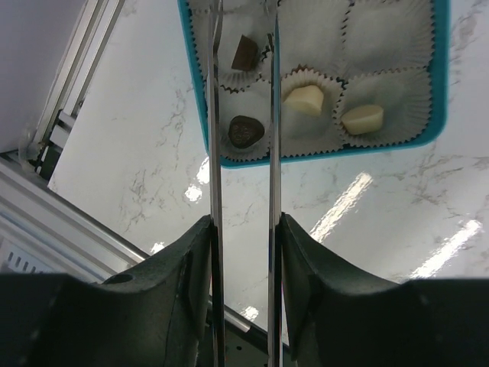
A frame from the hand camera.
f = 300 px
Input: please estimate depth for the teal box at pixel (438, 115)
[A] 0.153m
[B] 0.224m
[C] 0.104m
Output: B
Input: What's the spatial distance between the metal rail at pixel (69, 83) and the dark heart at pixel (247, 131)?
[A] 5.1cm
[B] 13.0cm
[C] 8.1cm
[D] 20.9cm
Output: D
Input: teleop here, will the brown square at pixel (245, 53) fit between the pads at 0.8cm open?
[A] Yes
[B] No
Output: B
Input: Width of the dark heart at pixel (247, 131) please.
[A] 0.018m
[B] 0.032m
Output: B
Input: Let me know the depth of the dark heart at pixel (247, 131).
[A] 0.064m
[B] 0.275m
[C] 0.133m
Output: B
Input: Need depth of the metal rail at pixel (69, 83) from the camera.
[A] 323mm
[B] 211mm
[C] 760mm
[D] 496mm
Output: A
